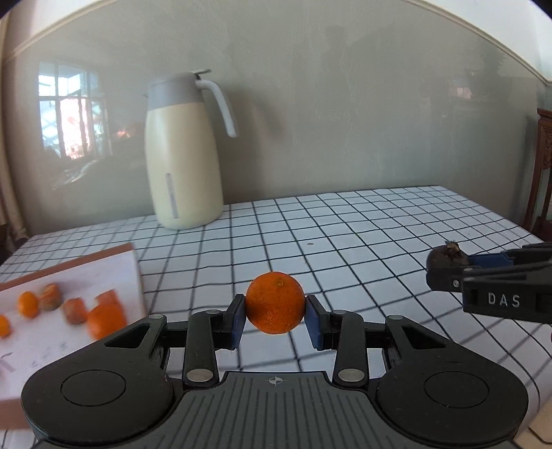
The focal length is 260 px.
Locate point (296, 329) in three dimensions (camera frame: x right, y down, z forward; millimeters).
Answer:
(19, 84, 231)

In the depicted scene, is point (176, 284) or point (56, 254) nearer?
point (176, 284)

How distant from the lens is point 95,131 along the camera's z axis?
455mm

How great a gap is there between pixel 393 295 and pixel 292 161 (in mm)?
402

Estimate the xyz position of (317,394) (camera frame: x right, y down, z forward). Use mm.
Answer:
(10, 37, 54)

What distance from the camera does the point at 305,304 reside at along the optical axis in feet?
0.463

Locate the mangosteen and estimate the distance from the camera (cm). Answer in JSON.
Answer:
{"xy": [449, 254], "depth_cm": 18.2}

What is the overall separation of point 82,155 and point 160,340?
625mm

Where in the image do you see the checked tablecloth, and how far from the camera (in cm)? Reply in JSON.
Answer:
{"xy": [345, 235], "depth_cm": 39.4}

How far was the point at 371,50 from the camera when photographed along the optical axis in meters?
0.476

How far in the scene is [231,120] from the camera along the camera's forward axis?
0.397 meters

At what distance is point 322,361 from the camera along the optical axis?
0.640 feet

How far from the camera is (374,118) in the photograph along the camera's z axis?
554 mm

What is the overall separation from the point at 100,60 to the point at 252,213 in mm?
523

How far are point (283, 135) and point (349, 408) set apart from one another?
56.2 centimetres

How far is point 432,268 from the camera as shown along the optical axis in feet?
0.604

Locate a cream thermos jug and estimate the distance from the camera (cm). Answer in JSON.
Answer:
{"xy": [183, 155], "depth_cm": 39.3}

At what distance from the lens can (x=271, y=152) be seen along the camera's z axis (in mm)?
556

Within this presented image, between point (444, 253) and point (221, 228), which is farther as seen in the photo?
point (221, 228)

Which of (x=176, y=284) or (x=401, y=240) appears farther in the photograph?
(x=401, y=240)
